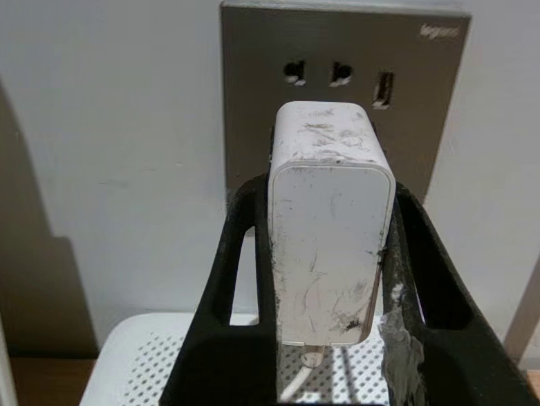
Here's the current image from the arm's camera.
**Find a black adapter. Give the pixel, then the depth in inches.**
I can't spot any black adapter.

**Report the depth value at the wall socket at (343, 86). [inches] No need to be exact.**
7 inches.

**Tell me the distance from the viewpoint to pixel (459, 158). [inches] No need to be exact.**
8 inches.

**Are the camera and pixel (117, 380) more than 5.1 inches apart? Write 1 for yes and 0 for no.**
1

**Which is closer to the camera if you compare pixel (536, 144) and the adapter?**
The adapter.

